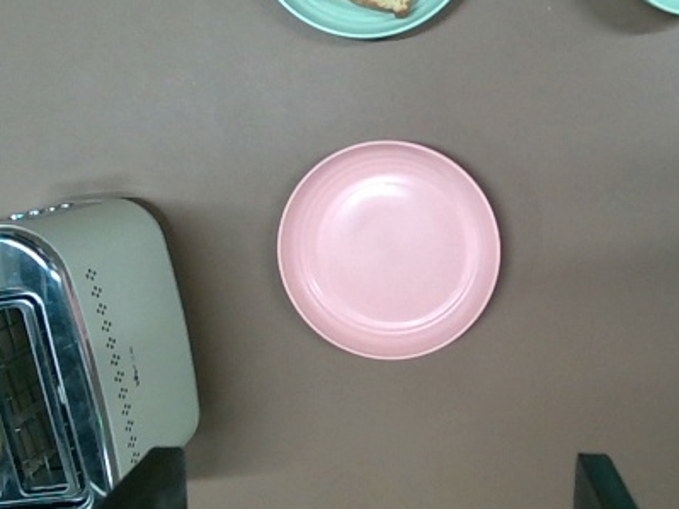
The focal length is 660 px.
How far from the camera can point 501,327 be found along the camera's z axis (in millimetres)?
602

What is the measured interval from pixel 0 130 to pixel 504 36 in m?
0.467

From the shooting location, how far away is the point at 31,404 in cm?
52.1

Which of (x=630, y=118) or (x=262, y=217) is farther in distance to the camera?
(x=262, y=217)

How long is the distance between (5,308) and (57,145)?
0.217 meters

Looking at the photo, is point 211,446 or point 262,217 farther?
point 211,446

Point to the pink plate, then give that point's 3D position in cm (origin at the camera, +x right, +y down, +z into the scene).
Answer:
(388,251), at (4.6, -0.3, 60.4)

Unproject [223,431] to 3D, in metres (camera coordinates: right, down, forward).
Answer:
(-0.111, 0.173, 0.669)

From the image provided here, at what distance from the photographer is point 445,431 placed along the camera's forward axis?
0.631 metres

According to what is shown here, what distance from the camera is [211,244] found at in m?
0.634

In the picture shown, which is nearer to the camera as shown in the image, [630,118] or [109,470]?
[109,470]

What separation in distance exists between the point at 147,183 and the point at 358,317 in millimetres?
231

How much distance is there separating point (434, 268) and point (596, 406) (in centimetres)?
20.3

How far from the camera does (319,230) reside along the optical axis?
60.8cm

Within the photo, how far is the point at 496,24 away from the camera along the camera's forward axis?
21.71 inches

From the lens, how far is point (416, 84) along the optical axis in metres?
0.574

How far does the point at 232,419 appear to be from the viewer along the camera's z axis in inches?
26.18

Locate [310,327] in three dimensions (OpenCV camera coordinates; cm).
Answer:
(-2.6, 6.9, 63.3)
